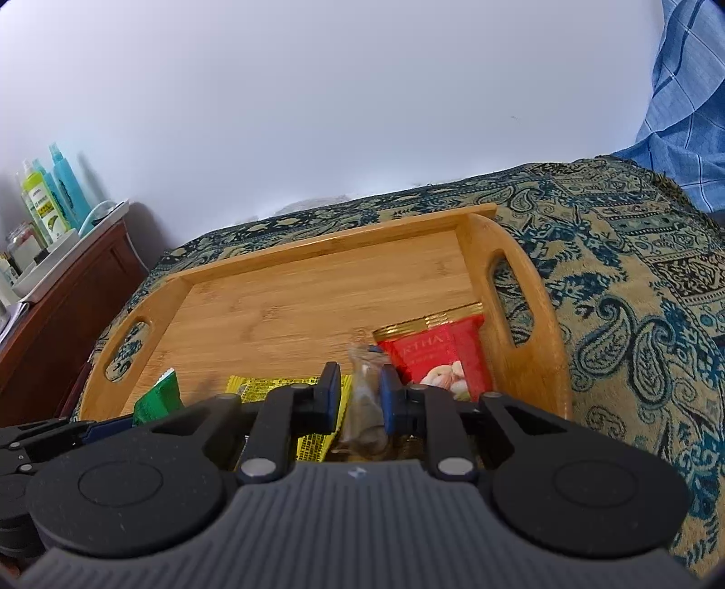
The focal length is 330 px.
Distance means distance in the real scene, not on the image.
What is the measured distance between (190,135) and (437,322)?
51.7 centimetres

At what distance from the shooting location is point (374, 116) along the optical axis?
17.65 inches

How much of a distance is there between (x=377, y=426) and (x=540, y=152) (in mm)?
491

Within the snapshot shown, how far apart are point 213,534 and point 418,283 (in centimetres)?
23.6

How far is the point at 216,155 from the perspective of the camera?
0.50m

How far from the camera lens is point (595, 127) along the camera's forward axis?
0.41 metres

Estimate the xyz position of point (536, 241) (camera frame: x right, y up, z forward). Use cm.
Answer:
(15.9, 4.2, 27.1)

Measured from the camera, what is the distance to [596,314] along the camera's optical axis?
0.19 m

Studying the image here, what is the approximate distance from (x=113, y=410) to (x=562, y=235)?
0.43 m

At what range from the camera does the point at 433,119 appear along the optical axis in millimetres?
442

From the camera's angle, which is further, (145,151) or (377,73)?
(145,151)

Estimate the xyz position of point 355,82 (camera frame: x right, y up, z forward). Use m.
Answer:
(-0.004, 0.293, 0.417)

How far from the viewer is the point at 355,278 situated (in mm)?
288

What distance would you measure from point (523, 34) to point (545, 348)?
0.46m

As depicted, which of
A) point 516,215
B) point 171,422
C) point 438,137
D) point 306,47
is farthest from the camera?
point 438,137

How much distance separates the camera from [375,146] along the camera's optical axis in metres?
0.48

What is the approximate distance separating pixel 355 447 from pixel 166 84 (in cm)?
58.1

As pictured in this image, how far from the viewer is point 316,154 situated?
1.611 ft

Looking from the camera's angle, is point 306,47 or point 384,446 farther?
point 306,47

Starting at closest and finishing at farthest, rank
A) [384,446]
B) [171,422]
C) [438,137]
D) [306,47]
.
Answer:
1. [171,422]
2. [384,446]
3. [306,47]
4. [438,137]

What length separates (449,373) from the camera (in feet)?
0.47

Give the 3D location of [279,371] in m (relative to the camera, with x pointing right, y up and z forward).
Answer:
(-0.055, -0.058, 0.227)

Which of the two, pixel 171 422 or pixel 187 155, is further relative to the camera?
pixel 187 155
